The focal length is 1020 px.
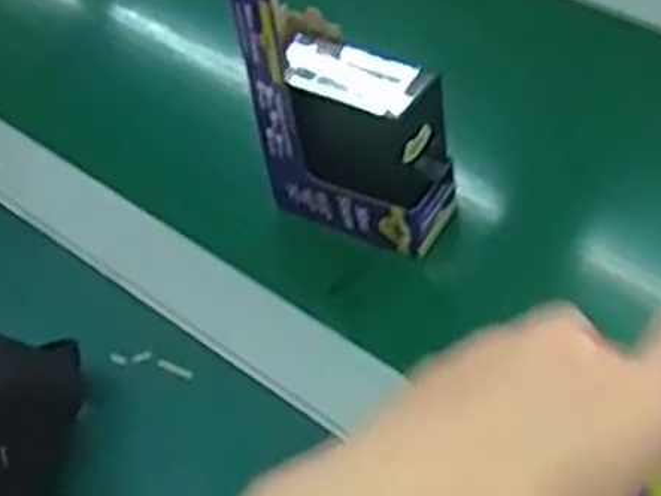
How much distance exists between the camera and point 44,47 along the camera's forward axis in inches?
78.45

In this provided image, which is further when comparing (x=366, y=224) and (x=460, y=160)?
(x=460, y=160)

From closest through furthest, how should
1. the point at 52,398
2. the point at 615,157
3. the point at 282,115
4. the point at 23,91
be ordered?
the point at 52,398 → the point at 282,115 → the point at 615,157 → the point at 23,91

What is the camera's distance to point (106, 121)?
214.3 centimetres

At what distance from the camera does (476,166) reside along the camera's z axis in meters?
1.32

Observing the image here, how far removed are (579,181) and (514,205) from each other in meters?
0.09

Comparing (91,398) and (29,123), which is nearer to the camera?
(91,398)

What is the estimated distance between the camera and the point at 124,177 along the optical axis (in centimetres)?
238.8

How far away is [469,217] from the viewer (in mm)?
1337

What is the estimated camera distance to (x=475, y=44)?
125.6 centimetres

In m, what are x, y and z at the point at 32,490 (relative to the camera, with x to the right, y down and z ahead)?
(-0.126, 0.103, 0.448)

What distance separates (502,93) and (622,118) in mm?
154

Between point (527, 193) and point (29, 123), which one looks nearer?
point (527, 193)

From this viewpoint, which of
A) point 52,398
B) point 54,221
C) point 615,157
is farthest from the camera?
point 615,157

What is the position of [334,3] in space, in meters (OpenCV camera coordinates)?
(0.006, -0.318, 1.322)

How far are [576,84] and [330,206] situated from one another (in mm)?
755

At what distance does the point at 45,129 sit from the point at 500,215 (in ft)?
3.85

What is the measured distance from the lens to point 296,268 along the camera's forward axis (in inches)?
60.47

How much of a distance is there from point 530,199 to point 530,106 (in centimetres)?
12.7

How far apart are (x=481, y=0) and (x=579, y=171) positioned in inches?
9.87

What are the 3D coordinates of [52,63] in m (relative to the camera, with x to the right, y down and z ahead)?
(-0.526, -0.352, 1.988)

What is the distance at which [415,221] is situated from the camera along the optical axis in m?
0.53

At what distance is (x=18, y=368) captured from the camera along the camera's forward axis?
0.46 metres
